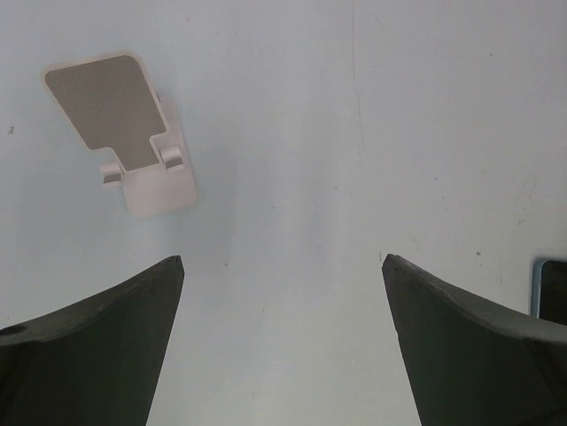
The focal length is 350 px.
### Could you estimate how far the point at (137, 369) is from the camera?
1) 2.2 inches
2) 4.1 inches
2) 4.1 inches

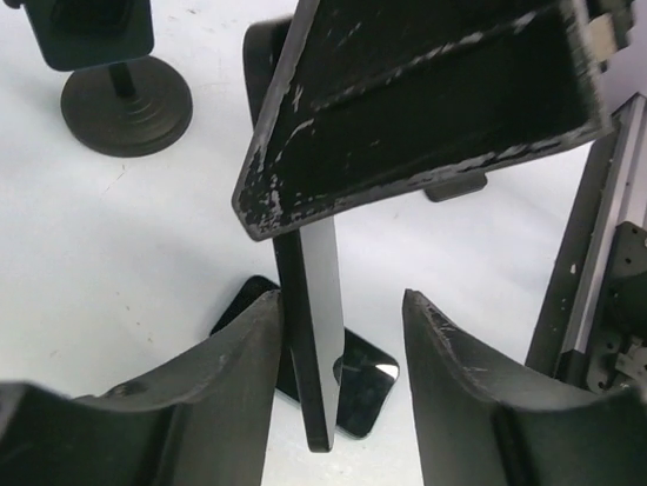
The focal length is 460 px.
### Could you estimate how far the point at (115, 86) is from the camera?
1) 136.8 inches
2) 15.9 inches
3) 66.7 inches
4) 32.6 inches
2) 15.9 inches

